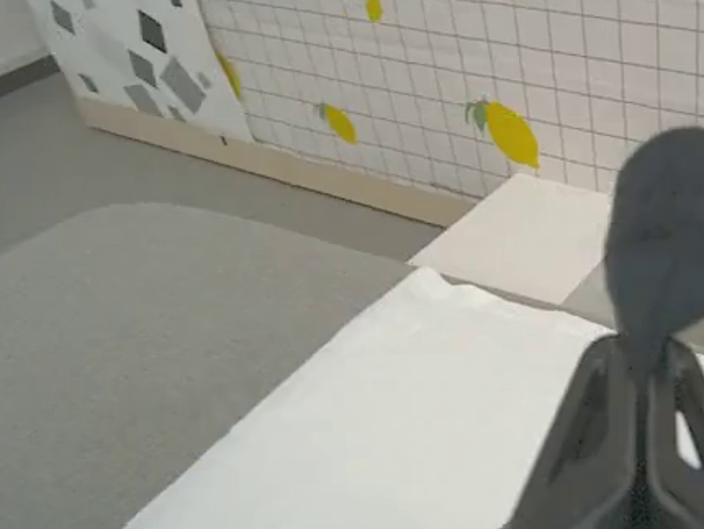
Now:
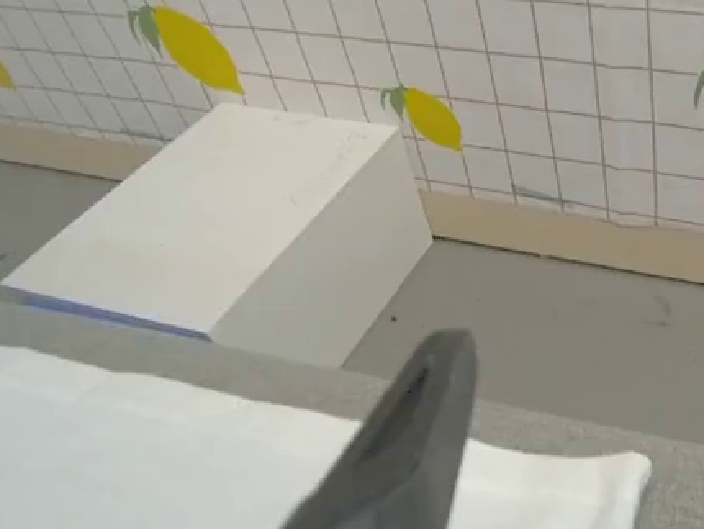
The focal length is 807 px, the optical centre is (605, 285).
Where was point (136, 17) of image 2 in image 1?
[473, 107]
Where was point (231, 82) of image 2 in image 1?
[531, 160]
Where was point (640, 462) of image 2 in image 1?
out of view
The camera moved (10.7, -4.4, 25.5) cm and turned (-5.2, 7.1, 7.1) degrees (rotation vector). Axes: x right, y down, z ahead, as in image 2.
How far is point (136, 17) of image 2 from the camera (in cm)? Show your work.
Match in image 1: (473, 107)
Lens distortion: small
With the camera's turn undone = (473, 107) rotated by (5.2, -7.1, -7.1) degrees = (336, 47)
Shift in x = 336 − 136 = 200 px
Pixels from centre = 336 − 605 = -269 px
Depth = (focal length × move right − pixels from centre × move ahead) ÷ shift = (807 × 10.7 − (-269) × 25.5) ÷ 200 = (8634.9 − (-6859.5)) ÷ 200 = 15494.4 ÷ 200 = 77.5 cm
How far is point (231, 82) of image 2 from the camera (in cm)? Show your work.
Match in image 1: (531, 160)
Lens distortion: small
With the camera's turn undone = (531, 160) rotated by (5.2, -7.1, -7.1) degrees = (406, 97)
Shift in x = 406 − 231 = 175 px
Pixels from centre = 406 − 605 = -199 px
Depth = (focal length × move right − pixels from centre × move ahead) ÷ shift = (807 × 10.7 − (-199) × 25.5) ÷ 175 = (8634.9 − (-5074.5)) ÷ 175 = 13709.4 ÷ 175 = 78.3 cm
